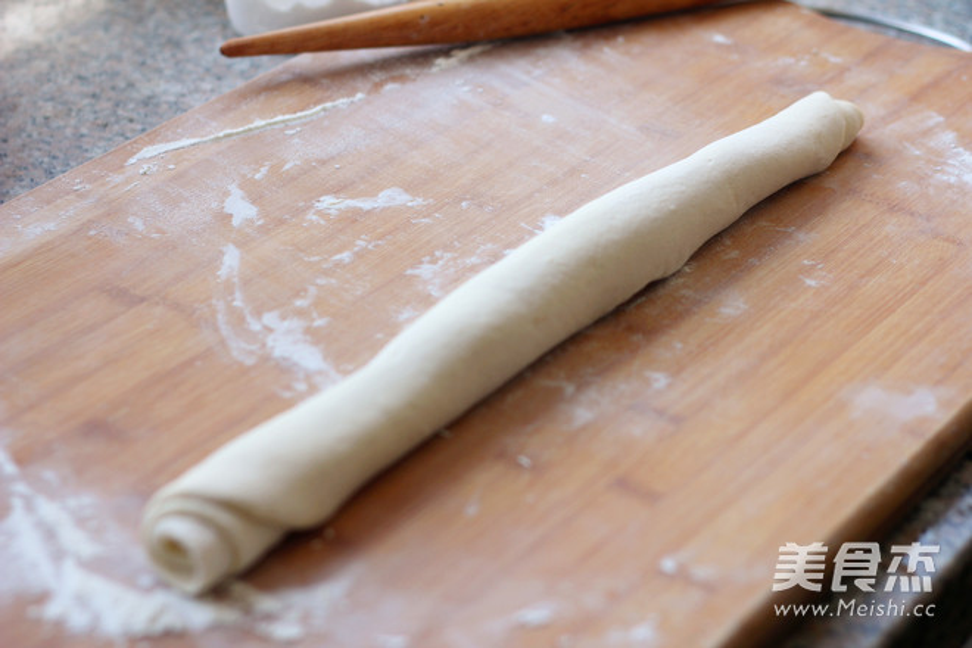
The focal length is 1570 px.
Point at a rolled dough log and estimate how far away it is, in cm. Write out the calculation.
Location: (473, 346)
Edges: (155, 558), (850, 105)
Size in pixels = sqrt((850 - 155)**2 + (558 - 105)**2) = 830 px
Physical size ~ 31.0 cm
Distance from the camera = focal length * physical size / size in pixels = 1570 * 31.0 / 830 = 58.6 cm
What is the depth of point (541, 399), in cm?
59.2
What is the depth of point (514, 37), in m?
0.814
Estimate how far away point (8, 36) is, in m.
0.872
